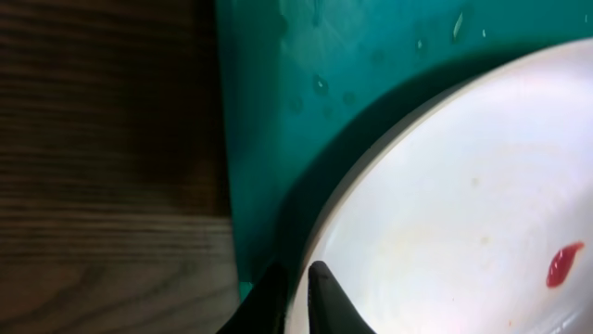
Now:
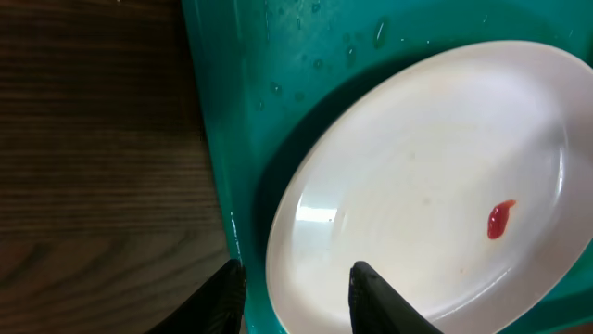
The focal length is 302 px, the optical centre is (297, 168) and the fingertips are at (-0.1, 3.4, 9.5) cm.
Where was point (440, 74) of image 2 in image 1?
[524, 82]
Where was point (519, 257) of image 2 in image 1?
[578, 309]
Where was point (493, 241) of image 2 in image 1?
[551, 290]
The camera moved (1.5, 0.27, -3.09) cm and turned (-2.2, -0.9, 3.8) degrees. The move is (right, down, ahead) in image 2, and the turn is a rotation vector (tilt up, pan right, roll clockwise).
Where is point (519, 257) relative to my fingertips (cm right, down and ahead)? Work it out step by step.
Same point in image 1: (578, 309)
Lens distortion: small
Without the rotation = (578, 309) rotated by (2.2, 0.9, -3.8) degrees = (591, 278)
Disparity in x = 591 - 519 = 72 px
Pixels from centre = 591 - 297 = 294 px
Depth = (focal length * move right - pixels from centre * move ahead) / disparity = (302 * 1.5 - 294 * (-3.09)) / 72 = (453 - (-908.46)) / 72 = 1361.46 / 72 = 18.9 cm
Right of the camera ~ 14.1 cm
Down from the camera ~ 5.7 cm
Offset = (right, down, depth) - fingertips = (14.1, 5.7, 18.9) - (-0.1, 3.4, 9.5) = (14.2, 2.3, 9.4) cm
Between the fingers? no
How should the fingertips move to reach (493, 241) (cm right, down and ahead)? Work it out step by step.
Same point in image 1: (551, 290)
Lens distortion: small
Without the rotation = (551, 290) rotated by (2.2, 0.9, -3.8) degrees = (563, 261)
Disparity in x = 563 - 493 = 70 px
Pixels from centre = 563 - 297 = 266 px
Depth = (focal length * move right - pixels from centre * move ahead) / disparity = (302 * 1.5 - 266 * (-3.09)) / 70 = (453 - (-821.94)) / 70 = 1274.94 / 70 = 18.2 cm
Right of the camera = (x - centre x) * depth / focal length = (493 - 297) * 18.2 / 302 = 11.8 cm
Down from the camera = (y - centre y) * depth / focal length = (241 - 168) * 18.2 / 302 = 4.4 cm
Offset = (right, down, depth) - fingertips = (11.8, 4.4, 18.2) - (-0.1, 3.4, 9.5) = (11.9, 1.0, 8.7) cm
Between the fingers? no
